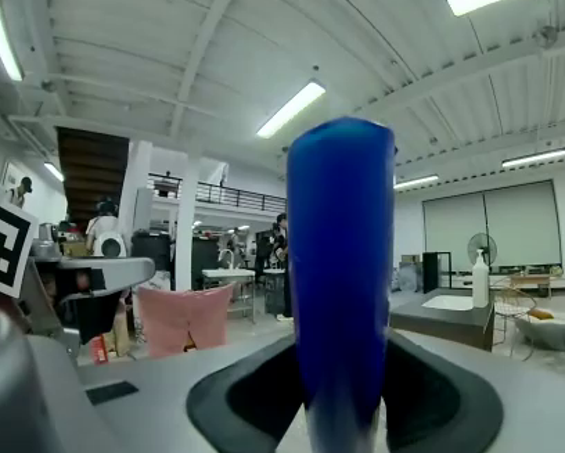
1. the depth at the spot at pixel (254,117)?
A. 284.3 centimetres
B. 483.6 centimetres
A. 284.3 centimetres
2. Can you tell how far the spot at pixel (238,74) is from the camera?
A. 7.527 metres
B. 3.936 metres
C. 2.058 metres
C. 2.058 metres
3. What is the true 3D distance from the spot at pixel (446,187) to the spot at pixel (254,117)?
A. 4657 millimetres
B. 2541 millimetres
A. 4657 millimetres
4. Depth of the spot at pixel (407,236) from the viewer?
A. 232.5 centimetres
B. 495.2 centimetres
B. 495.2 centimetres
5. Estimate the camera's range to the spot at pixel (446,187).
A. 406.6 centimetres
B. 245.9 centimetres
A. 406.6 centimetres
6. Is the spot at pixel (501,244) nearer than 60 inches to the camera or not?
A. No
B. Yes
A. No
